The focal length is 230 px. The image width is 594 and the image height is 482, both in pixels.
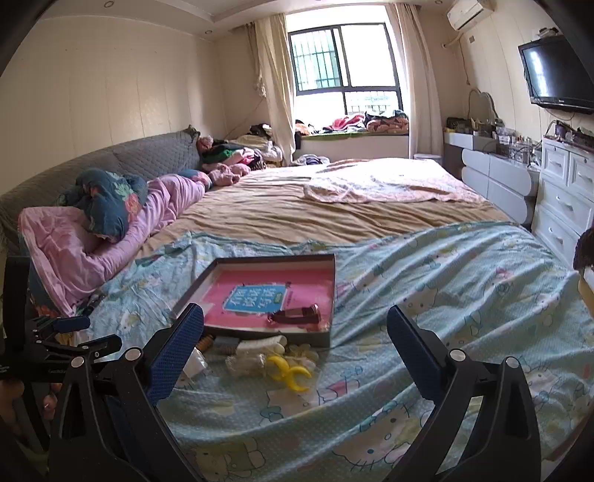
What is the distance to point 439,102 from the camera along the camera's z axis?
77.66 inches

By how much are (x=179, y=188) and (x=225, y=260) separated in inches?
32.44

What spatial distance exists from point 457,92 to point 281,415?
3.28 metres

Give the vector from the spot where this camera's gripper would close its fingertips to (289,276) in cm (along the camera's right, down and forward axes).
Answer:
(-1.3, 3.7, 37.3)

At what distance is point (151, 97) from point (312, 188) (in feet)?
6.70

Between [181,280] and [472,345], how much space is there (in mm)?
652

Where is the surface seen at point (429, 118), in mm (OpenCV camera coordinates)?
(1620, -1509, 2078)

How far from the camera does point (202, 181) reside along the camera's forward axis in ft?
4.89

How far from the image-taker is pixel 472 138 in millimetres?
1441

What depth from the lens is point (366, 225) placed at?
0.67 m

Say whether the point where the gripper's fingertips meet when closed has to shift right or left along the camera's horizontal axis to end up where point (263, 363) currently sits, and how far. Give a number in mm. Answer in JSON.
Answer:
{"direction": "left", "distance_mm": 44}

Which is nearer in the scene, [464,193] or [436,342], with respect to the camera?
[436,342]

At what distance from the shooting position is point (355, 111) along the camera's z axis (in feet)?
9.78

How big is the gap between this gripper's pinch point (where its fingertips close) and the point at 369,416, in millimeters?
199

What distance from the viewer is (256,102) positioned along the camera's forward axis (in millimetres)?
2605

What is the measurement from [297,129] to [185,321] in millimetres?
3057

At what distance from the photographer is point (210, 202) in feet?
4.14

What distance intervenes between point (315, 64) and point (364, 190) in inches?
123.01

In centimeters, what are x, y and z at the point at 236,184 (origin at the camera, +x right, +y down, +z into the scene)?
(-42.7, -43.4, 159.8)

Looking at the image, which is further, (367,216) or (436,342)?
(367,216)

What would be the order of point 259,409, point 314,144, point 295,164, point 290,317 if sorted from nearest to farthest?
point 259,409, point 290,317, point 295,164, point 314,144

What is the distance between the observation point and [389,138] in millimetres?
2464

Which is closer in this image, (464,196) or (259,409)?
(259,409)

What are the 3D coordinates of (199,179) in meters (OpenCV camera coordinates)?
(-0.667, -0.450, 1.453)

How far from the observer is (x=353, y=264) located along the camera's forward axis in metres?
0.50

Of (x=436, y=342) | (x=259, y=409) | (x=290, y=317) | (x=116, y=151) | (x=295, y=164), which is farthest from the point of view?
(x=295, y=164)

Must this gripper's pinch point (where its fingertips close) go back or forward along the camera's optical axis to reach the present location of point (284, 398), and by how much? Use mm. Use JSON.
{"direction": "forward", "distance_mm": 117}
